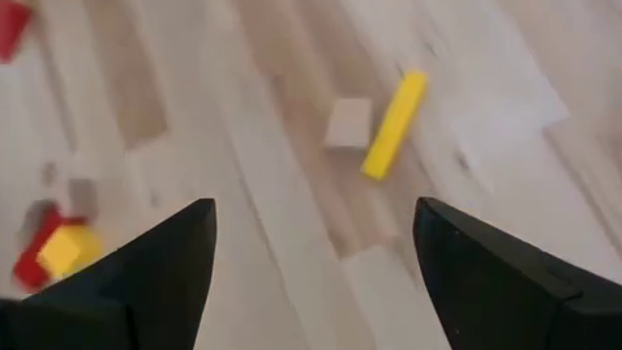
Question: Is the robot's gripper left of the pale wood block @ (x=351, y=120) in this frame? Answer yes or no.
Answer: yes

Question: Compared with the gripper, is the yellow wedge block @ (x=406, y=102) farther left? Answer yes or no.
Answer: no

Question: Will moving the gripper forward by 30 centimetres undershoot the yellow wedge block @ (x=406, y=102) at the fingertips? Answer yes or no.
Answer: no

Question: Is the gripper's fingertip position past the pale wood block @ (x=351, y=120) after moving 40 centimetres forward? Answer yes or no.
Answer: yes

